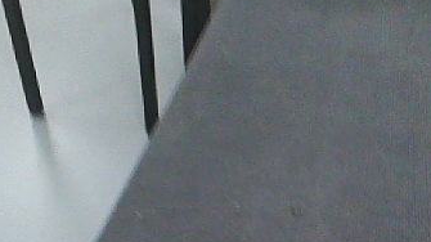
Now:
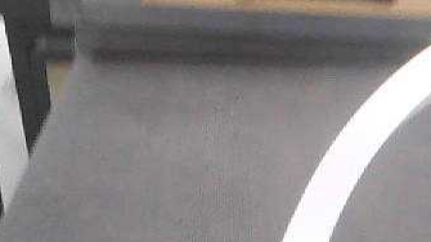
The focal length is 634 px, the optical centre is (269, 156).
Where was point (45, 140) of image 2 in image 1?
[222, 14]
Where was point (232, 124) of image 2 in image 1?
[409, 18]
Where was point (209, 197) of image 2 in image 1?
[383, 84]
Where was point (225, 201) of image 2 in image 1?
[400, 90]
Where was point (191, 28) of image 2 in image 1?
out of view
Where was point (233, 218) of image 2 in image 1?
[408, 106]
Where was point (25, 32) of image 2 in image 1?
out of view
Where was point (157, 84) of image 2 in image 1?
out of view
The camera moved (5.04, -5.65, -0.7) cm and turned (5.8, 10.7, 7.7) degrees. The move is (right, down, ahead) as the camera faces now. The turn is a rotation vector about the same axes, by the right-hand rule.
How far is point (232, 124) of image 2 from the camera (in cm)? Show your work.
Match in image 1: (409, 18)
Lens distortion: small
With the camera's turn undone = (409, 18) rotated by (-5.8, -10.7, -7.7) degrees = (273, 77)
Disparity in y = 77 − 124 = -47 px
Pixels from centre = 77 − 156 = -79 px
Depth = (focal length × move down − pixels from centre × move ahead) ÷ disparity = (634 × (-5.65) − (-79) × (-0.7)) ÷ (-47) = (-3582.1 − 55.3) ÷ (-47) = -3637.4 ÷ (-47) = 77.4 cm
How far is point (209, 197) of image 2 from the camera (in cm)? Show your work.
Match in image 1: (383, 84)
Lens distortion: small
With the camera's turn undone = (383, 84) rotated by (-5.8, -10.7, -7.7) degrees = (257, 143)
Disparity in y = 143 − 197 = -54 px
Pixels from centre = 143 − 156 = -13 px
Depth = (focal length × move down − pixels from centre × move ahead) ÷ disparity = (634 × (-5.65) − (-13) × (-0.7)) ÷ (-54) = (-3582.1 − 9.1) ÷ (-54) = -3591.2 ÷ (-54) = 66.5 cm
